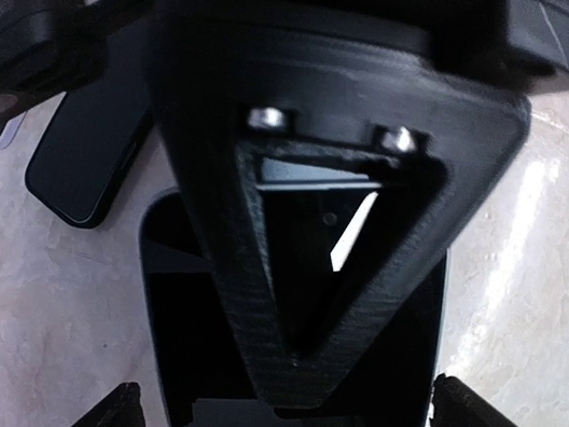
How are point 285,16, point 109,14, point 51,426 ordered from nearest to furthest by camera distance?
point 285,16 → point 109,14 → point 51,426

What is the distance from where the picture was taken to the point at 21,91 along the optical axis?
71mm

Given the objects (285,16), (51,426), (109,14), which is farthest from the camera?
(51,426)

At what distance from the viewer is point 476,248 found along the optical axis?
0.187 meters

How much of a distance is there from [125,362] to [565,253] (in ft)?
0.873

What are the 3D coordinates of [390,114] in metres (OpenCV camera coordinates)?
(0.016, -0.015, 0.054)

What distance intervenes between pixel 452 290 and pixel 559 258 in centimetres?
7.2

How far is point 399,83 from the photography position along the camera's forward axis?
0.172 feet

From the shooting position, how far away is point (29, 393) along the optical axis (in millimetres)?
205

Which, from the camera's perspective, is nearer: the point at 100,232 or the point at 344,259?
the point at 344,259

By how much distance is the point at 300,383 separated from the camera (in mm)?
77

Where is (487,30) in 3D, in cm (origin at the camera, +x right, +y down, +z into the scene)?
(2.7, -2.4, 4.2)

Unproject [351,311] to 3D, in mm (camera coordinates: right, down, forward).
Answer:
(13, 19, 71)

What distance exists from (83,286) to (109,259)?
0.086 feet

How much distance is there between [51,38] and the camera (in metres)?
0.060

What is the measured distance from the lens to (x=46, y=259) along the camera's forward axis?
0.218 m

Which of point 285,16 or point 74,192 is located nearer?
point 285,16

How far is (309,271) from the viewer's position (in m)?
0.077

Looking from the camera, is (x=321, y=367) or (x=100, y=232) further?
(x=100, y=232)

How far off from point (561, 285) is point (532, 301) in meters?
0.023

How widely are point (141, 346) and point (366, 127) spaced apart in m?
0.194

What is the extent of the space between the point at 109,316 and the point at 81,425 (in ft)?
0.497

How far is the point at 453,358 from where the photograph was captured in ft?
0.588
